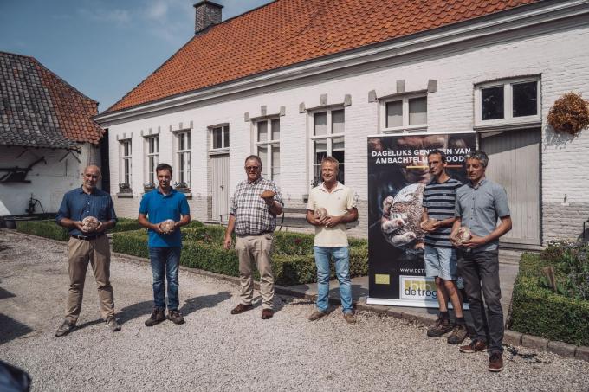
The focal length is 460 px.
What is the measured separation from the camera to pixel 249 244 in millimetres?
6141

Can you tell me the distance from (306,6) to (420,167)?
11.4 metres

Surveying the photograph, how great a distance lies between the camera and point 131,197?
19.1m

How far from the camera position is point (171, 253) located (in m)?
5.96

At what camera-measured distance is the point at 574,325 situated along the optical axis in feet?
15.3

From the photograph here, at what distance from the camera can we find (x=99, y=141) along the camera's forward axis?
20.6 m

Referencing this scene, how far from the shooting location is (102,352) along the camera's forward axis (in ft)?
15.9

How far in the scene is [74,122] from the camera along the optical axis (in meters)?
20.5

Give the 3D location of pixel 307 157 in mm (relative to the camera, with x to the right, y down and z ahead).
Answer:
(366, -1040, 12453)

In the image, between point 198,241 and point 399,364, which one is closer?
point 399,364

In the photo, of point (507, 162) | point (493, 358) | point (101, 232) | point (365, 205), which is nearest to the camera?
point (493, 358)

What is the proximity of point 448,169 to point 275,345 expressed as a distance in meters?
3.07

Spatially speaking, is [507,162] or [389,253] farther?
[507,162]

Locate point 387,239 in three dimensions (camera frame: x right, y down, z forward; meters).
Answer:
(1.28, 0.59, 6.27)

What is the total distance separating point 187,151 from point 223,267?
29.4ft

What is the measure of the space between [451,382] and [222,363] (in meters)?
2.15

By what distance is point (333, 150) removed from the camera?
39.5 feet

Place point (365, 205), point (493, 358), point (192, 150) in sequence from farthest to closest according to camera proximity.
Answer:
point (192, 150)
point (365, 205)
point (493, 358)

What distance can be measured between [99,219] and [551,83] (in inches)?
318

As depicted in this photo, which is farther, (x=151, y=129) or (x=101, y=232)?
(x=151, y=129)

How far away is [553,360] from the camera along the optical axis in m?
4.46

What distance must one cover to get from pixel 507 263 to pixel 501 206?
5.39m

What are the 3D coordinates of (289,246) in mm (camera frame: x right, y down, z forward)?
(-105, 1111, 10094)
